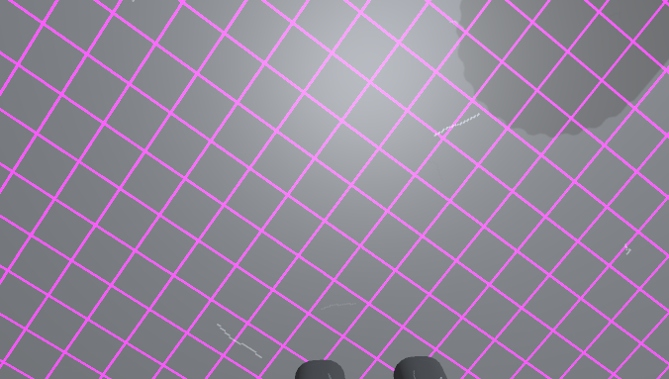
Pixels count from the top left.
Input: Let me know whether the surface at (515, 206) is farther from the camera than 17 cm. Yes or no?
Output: no
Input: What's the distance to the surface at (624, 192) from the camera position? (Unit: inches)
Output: around 5.3 in
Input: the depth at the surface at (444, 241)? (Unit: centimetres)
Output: around 13.5 cm
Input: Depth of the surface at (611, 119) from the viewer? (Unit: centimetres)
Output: around 13.0 cm
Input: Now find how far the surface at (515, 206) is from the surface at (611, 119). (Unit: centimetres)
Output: around 3.7 cm
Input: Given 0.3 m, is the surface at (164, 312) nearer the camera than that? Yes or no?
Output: yes
